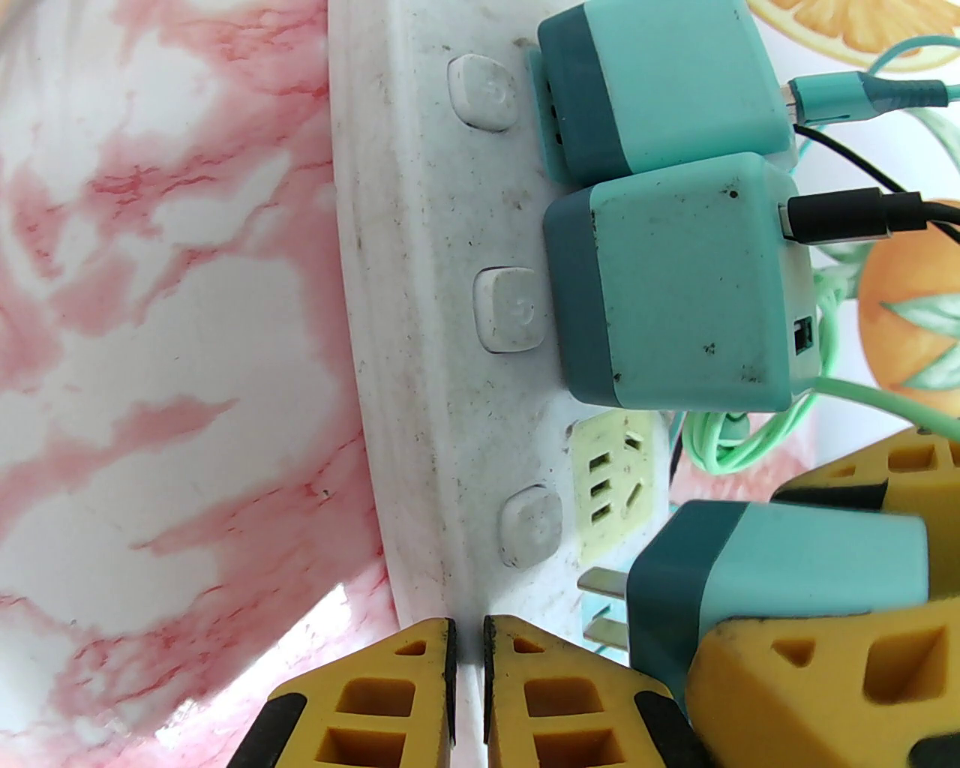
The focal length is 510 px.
Camera view: the empty pale-yellow socket at pixel (611, 479) left or right of the gripper?
Right
Is the gripper more to the left than the teal cube plug at pixel (780, 563) is? (yes/no)
Yes
How far is the white power strip at pixel (420, 314) from the end of the gripper fingers? A rough figure will do.
6 cm
Looking at the wrist feed, should the fingers be moved up or down to point at the teal cube plug at pixel (780, 563)?
Up
gripper pushed 4 cm where it points... still short of the empty pale-yellow socket at pixel (611, 479)? (yes/no)
No
